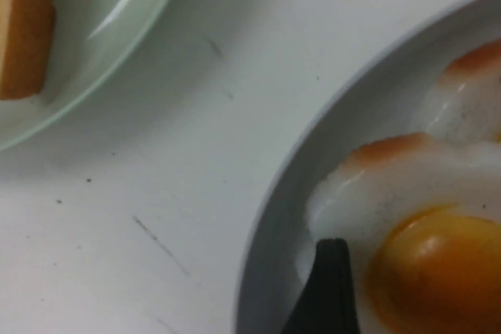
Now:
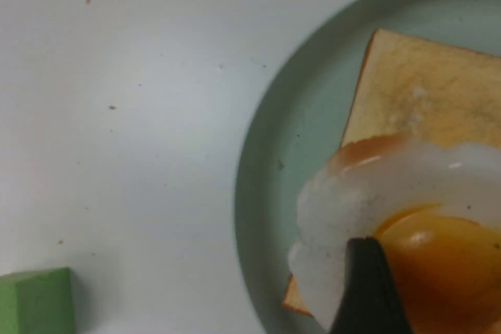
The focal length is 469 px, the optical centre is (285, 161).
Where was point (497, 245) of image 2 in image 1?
moved
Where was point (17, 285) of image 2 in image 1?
out of view
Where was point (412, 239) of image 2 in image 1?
moved
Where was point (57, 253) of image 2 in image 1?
out of view
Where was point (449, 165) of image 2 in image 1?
moved
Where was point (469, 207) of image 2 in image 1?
moved
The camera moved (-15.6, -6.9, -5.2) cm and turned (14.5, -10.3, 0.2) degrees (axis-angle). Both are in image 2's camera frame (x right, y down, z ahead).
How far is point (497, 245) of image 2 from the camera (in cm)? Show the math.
Match in image 1: it moved, so can't triangulate
Depth ≈ 11.5 cm
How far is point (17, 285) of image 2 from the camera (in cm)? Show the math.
Match in image 1: out of view, so can't triangulate
Depth ≈ 20.1 cm
